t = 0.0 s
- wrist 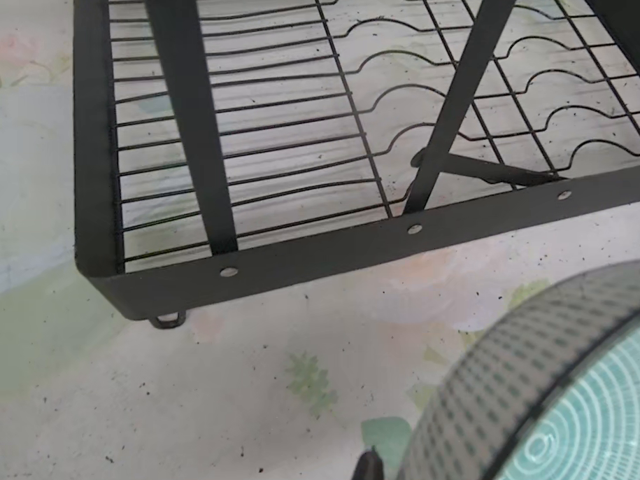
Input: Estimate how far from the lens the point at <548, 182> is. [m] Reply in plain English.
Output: I'd say 0.247 m.
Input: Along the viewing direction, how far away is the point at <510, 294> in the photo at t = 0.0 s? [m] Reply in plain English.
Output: Somewhere near 0.292 m.
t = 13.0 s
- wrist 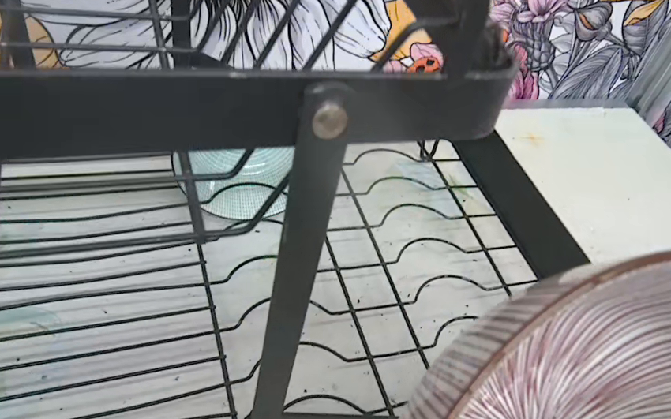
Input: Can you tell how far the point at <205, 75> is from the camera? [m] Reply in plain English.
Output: Roughly 0.109 m.
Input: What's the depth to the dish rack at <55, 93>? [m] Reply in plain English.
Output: About 0.102 m.
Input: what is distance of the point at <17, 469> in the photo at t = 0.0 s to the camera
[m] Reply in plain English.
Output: About 0.256 m from the camera.
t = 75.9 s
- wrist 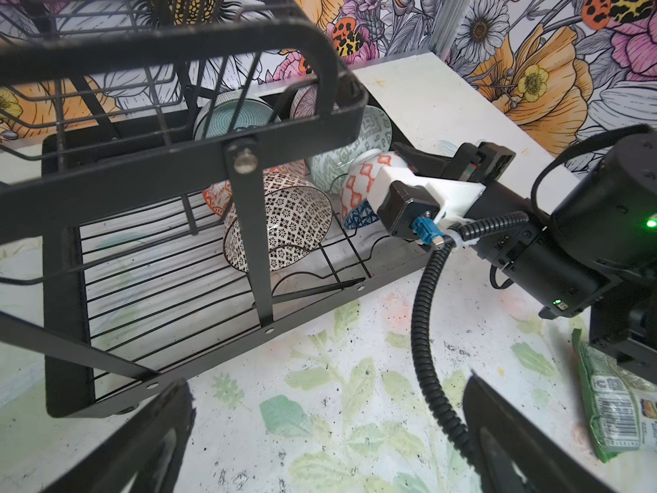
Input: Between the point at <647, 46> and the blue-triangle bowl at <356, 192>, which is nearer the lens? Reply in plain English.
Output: Going with the blue-triangle bowl at <356, 192>.
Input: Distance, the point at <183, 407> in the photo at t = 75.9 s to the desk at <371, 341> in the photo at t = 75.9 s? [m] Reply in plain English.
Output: roughly 0.249 m
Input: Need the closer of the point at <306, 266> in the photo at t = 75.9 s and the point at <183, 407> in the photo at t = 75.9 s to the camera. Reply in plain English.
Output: the point at <183, 407> in the photo at t = 75.9 s
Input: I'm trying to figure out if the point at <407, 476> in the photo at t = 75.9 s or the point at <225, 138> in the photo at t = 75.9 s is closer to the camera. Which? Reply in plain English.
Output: The point at <225, 138> in the photo at t = 75.9 s, I think.
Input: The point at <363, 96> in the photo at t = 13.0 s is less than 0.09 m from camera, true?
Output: no
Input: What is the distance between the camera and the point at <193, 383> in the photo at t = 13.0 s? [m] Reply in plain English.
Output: It's roughly 0.324 m from the lens.
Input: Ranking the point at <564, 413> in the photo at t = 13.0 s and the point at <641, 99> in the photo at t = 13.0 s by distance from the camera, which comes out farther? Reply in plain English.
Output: The point at <641, 99> in the photo at t = 13.0 s.
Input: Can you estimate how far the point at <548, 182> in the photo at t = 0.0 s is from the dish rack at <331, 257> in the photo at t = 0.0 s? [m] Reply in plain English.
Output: About 0.127 m apart.
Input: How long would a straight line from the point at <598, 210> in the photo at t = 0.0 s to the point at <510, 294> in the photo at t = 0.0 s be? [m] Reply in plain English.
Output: The distance is about 0.083 m.
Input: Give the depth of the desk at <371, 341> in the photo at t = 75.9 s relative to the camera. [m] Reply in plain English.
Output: 0.314 m.
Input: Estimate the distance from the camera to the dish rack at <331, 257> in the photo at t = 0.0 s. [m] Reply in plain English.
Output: Roughly 0.254 m from the viewpoint.
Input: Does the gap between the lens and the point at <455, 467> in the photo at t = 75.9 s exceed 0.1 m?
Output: yes
